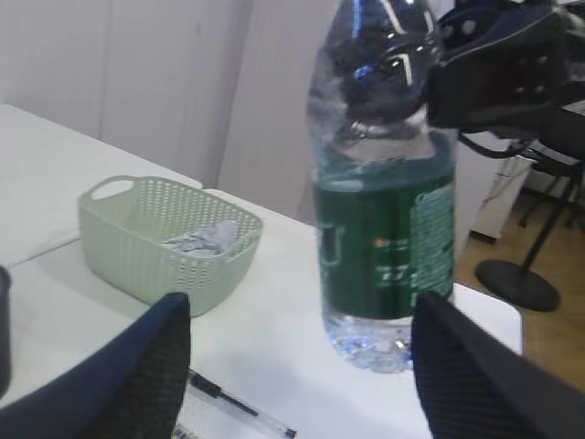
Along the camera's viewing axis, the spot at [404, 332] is 0.22 meters out.
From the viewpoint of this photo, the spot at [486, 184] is 1.73 meters away.
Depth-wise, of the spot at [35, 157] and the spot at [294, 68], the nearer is the spot at [35, 157].
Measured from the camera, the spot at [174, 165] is 1.80 meters away.
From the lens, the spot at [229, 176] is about 2.08 meters away.
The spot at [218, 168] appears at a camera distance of 2.11 meters.
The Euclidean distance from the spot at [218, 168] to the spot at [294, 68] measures 0.60 meters.
